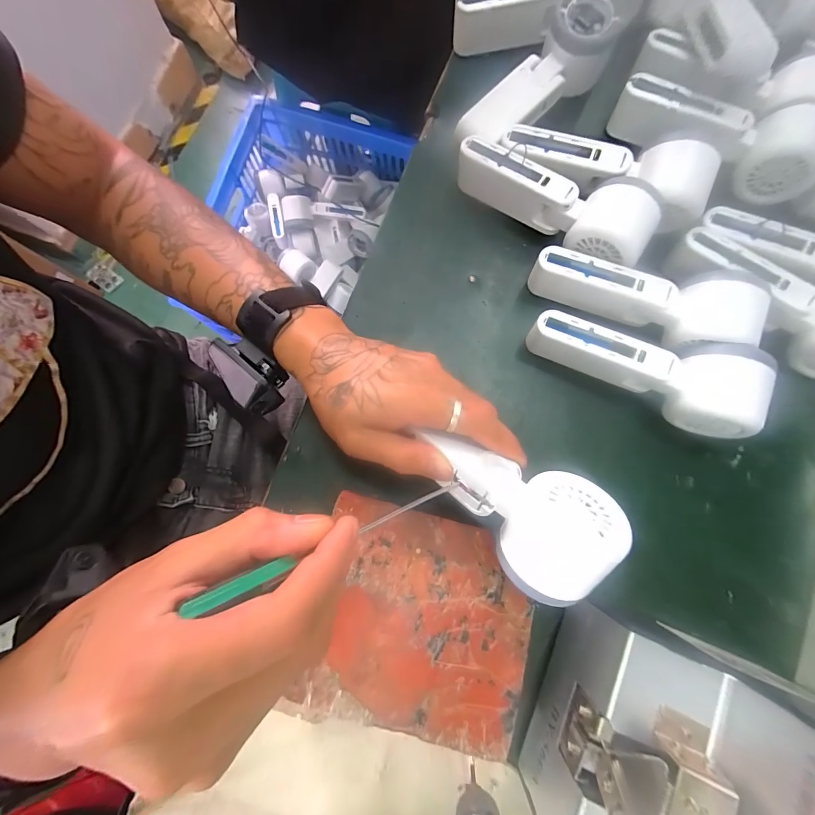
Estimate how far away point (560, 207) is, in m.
0.273
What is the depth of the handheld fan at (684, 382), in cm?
27.2
